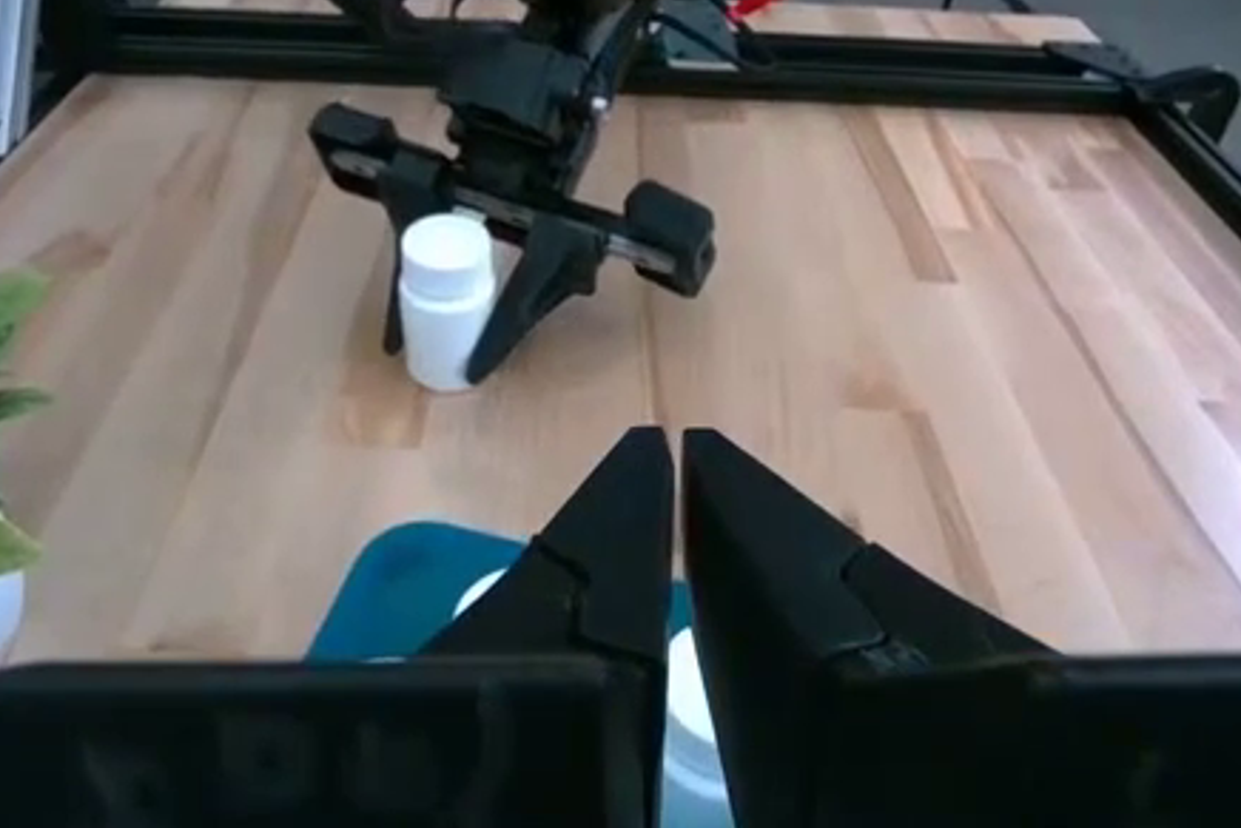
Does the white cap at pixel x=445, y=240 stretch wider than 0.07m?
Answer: No
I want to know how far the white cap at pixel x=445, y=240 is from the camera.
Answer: About 0.378m
